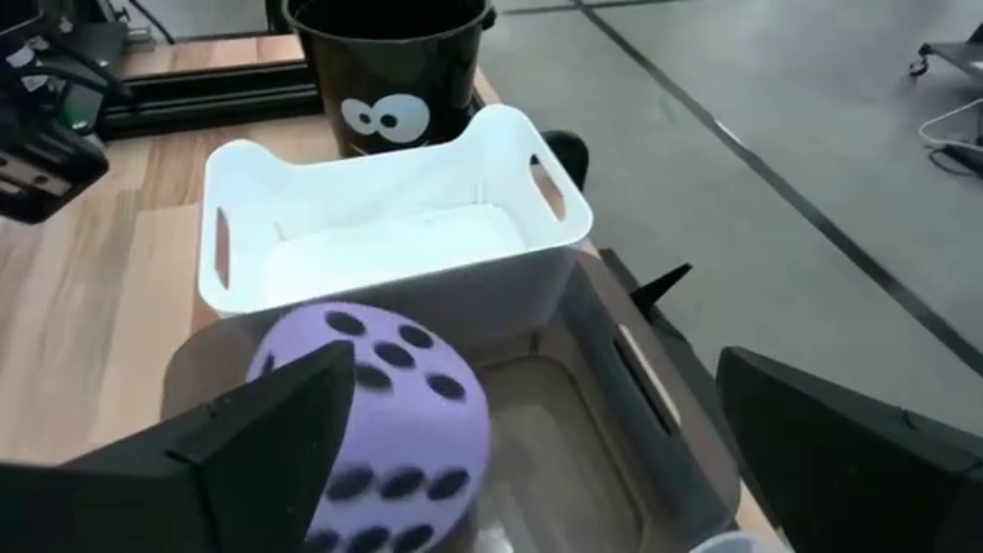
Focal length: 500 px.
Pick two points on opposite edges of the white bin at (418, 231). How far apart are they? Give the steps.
Physical size ≈ 19.7 cm
Edge pixels: (200, 263), (591, 210)
Apparent size = √((591 - 200)² + (263 - 210)²) = 395 px
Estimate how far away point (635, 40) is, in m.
2.528
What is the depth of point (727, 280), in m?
1.454
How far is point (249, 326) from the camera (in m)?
0.214
